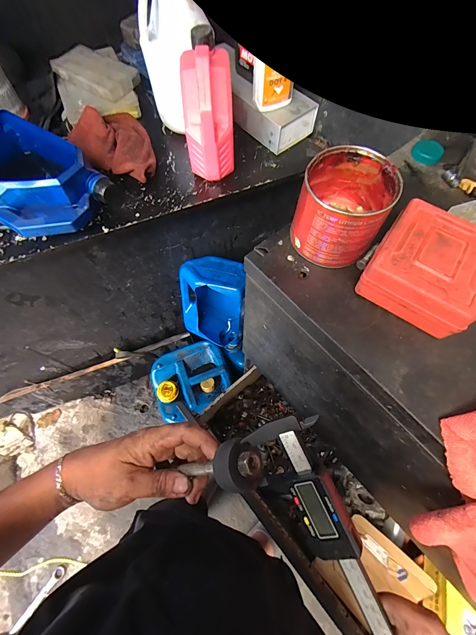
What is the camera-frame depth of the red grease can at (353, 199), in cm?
34.6
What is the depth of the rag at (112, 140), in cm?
68.3
